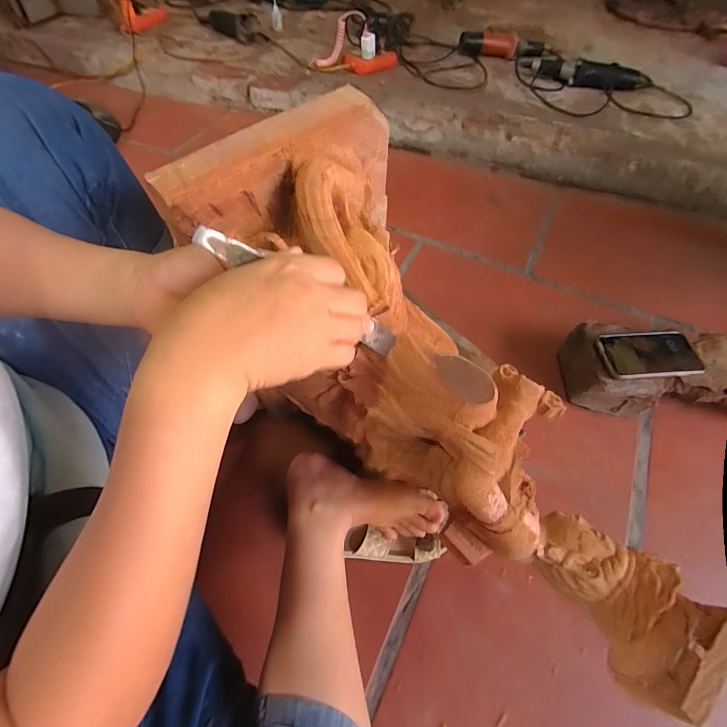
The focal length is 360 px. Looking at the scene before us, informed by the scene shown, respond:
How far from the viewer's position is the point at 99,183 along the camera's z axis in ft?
1.145

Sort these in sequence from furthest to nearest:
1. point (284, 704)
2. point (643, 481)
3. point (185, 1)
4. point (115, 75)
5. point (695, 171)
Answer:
point (185, 1)
point (115, 75)
point (695, 171)
point (643, 481)
point (284, 704)

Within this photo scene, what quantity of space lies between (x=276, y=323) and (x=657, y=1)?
2461mm

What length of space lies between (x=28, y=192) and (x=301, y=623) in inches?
18.06

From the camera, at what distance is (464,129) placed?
0.973m

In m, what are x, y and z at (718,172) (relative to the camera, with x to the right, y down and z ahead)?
(0.799, -0.430, 0.811)

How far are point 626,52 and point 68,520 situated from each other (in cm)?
211.7

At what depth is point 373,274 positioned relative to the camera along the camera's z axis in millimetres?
311

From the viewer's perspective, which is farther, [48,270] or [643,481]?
[643,481]

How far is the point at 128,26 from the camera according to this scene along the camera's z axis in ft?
4.055

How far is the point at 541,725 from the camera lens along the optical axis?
1.319ft

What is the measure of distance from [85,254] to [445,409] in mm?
288

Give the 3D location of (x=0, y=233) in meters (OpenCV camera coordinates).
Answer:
(-0.256, -0.091, 0.254)

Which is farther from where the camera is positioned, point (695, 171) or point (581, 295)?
point (695, 171)

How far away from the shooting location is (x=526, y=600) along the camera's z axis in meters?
0.472

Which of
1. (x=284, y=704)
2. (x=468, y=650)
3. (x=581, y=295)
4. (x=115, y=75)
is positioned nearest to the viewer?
(x=284, y=704)

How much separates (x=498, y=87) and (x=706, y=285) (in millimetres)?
881

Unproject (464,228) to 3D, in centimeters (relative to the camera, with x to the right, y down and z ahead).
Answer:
(24.7, -32.8, 87.8)

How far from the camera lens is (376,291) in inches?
12.34

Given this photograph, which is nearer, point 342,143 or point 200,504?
point 200,504

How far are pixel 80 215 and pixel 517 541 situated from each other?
49.1 centimetres

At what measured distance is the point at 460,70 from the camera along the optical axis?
47.53 inches

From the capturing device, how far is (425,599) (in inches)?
18.47
